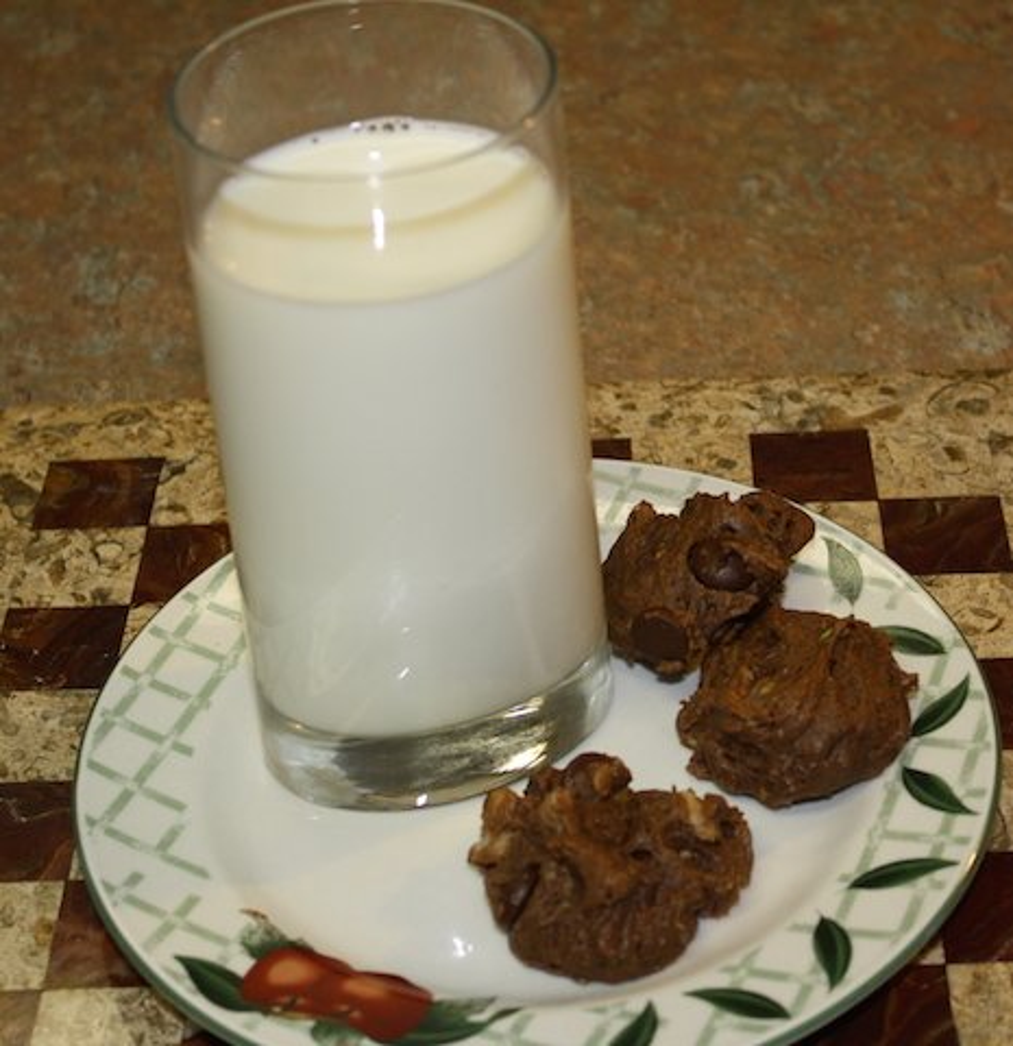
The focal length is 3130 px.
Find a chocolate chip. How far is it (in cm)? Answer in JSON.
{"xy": [719, 565], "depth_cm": 58.8}
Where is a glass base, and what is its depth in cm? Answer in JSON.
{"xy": [438, 748], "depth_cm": 58.0}
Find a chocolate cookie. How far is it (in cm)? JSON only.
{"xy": [606, 868], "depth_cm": 53.5}
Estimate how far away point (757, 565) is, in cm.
58.8
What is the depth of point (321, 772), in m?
0.584
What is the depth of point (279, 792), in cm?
58.9
